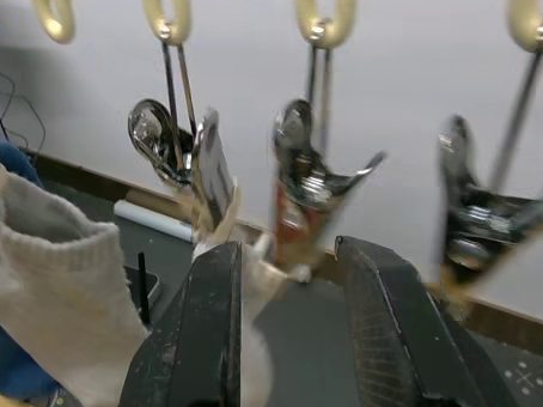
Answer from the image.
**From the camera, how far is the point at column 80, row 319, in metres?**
0.247

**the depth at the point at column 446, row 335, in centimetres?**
6.9

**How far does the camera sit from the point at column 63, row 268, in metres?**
0.219

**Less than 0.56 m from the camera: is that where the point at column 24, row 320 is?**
yes

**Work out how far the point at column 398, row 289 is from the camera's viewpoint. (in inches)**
3.0

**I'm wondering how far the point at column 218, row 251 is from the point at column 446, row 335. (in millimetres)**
41

